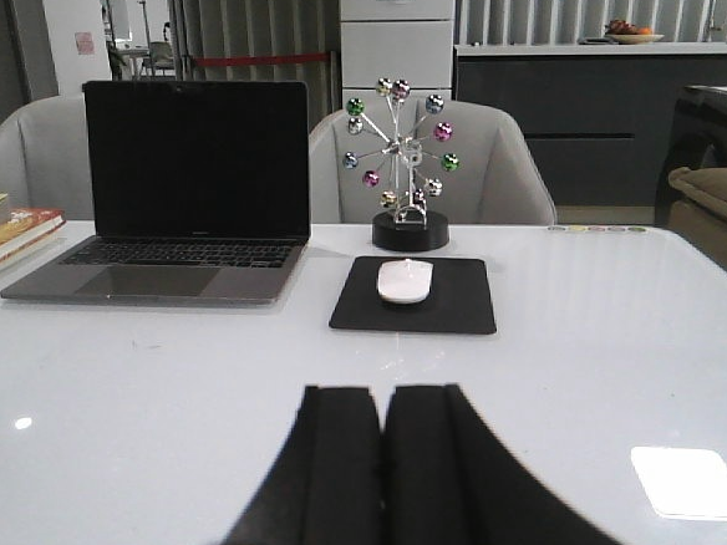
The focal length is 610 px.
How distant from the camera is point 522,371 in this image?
521mm

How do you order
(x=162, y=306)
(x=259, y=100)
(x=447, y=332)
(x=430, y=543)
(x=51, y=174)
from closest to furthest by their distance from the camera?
(x=430, y=543) → (x=447, y=332) → (x=162, y=306) → (x=259, y=100) → (x=51, y=174)

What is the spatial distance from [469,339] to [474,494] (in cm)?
50.1

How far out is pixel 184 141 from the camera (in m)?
0.82

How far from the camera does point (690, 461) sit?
41.3 centimetres

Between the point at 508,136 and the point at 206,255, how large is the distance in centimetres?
54.5

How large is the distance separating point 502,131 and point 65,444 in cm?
81.9

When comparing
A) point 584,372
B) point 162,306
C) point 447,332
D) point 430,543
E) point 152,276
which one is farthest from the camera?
point 152,276

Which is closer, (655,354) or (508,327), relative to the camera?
(655,354)

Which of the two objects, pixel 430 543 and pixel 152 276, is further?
pixel 152 276

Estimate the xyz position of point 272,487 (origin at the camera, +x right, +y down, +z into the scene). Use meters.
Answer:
(-0.013, 0.031, 0.088)

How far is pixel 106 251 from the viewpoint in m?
0.79

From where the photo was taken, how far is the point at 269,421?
46.1 cm

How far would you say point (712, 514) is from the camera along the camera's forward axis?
368 millimetres

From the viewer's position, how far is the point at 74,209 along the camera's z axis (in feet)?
4.05

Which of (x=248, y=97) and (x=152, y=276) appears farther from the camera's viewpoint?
(x=248, y=97)

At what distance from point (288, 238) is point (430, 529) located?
0.77 m

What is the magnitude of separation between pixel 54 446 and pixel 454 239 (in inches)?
21.93

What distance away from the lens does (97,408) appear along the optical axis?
1.583 feet

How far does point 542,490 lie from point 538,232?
0.82 metres

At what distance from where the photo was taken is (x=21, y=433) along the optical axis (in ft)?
1.49

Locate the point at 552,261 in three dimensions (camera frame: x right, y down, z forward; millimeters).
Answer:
(234, -13, 760)

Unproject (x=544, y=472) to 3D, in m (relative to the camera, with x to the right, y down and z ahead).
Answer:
(0.119, 0.131, 0.406)
